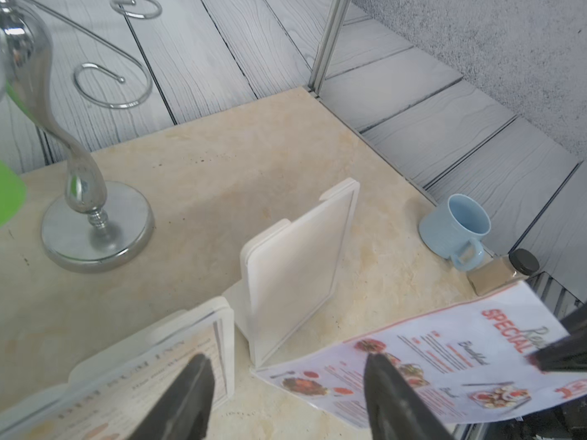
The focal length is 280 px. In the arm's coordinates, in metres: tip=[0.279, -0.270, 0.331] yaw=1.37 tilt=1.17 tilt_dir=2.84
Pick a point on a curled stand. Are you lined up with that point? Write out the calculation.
Curled stand: pixel (16, 48)
Where the gripper would land if lowered vertically: (218, 425)
Error right in the picture ≈ -0.211 m
Error up in the picture ≈ 0.214 m
Picture right, in the arm's axes = (cos(yaw), sin(yaw)) = (cos(1.37), sin(1.37)) = (0.199, 0.980)
Picture up, in the arm's axes = (-sin(yaw), cos(yaw)) = (-0.980, 0.199)
Move = error right × picture right + error up × picture up = -0.211 × (0.199, 0.980) + 0.214 × (-0.980, 0.199) = (-0.252, -0.164) m
Target = tip + move = (0.279, -0.270) + (-0.252, -0.164) = (0.027, -0.434) m
Distance to move = √((-0.252)² + (-0.164)²) = 0.301 m
Lined up (within 0.02 m)? 0.301 ≥ 0.02, so no
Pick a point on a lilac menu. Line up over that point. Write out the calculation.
Lilac menu: pixel (429, 366)
Where the gripper would land if lowered vertically: (218, 425)
Error right in the picture ≈ 0.109 m
Error up in the picture ≈ 0.016 m
Picture right, in the arm's axes = (cos(yaw), sin(yaw)) = (cos(1.37), sin(1.37)) = (0.199, 0.980)
Picture up, in the arm's axes = (-sin(yaw), cos(yaw)) = (-0.980, 0.199)
Move = error right × picture right + error up × picture up = 0.109 × (0.199, 0.980) + 0.016 × (-0.980, 0.199) = (0.006, 0.110) m
Target = tip + move = (0.279, -0.270) + (0.006, 0.110) = (0.285, -0.160) m
Distance to move = √(0.006² + 0.110²) = 0.110 m
Lined up before moving (within 0.02 m)? 0.110 ≥ 0.02, so no
